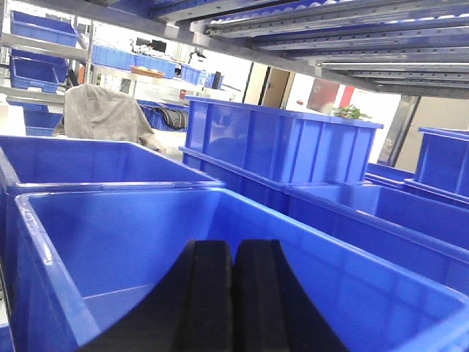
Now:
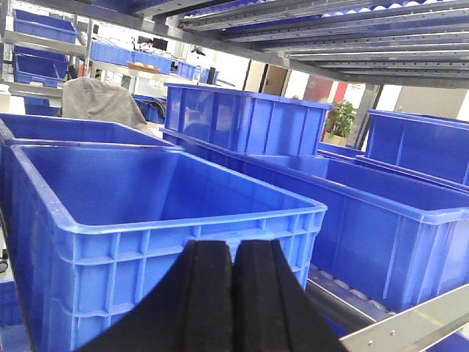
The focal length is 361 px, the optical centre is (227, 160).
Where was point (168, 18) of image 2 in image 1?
[192, 23]
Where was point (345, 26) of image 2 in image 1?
[414, 34]
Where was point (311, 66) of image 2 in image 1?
[343, 75]
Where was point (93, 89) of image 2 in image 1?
[97, 97]
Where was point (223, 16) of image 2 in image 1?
[263, 21]
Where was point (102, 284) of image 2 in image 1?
out of view
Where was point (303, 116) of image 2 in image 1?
[352, 137]
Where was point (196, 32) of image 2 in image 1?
[225, 39]
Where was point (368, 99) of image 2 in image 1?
[404, 111]
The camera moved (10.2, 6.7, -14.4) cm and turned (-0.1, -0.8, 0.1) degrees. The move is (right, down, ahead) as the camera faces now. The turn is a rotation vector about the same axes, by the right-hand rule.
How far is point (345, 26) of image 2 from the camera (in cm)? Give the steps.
Match in image 1: (414, 34)
Lens distortion: small
Without the rotation = (414, 34) rotated by (0.1, 0.8, -0.1) degrees = (420, 32)
Shift in x = 420 - 345 = 75 px
Pixels from centre = 420 - 227 = 193 px
Depth = (focal length * move right - pixels from centre * move ahead) / shift = (361 * 10.2 - 193 * (-14.4)) / 75 = (3682.2 - (-2779.2)) / 75 = 6461.4 / 75 = 86.2 cm
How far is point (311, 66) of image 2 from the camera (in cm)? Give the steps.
Match in image 1: (343, 75)
Lens distortion: small
Without the rotation = (343, 75) rotated by (0.1, 0.8, -0.1) degrees = (348, 74)
Shift in x = 348 - 311 = 37 px
Pixels from centre = 348 - 227 = 121 px
Depth = (focal length * move right - pixels from centre * move ahead) / shift = (361 * 10.2 - 121 * (-14.4)) / 37 = (3682.2 - (-1742.4)) / 37 = 5424.6 / 37 = 146.6 cm
